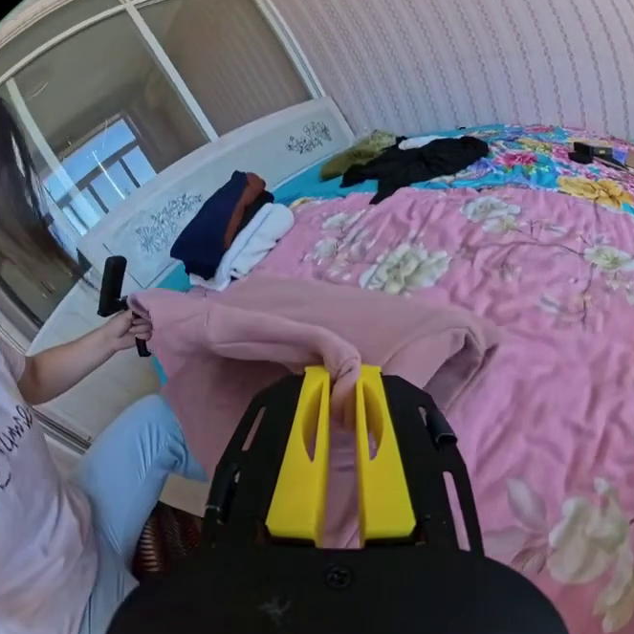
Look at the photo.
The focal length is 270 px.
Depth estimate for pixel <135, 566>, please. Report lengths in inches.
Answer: 11.5 in
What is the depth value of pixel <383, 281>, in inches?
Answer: 18.4 in
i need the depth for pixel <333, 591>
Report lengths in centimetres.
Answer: 3.3 cm
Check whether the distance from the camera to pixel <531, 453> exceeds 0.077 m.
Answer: yes
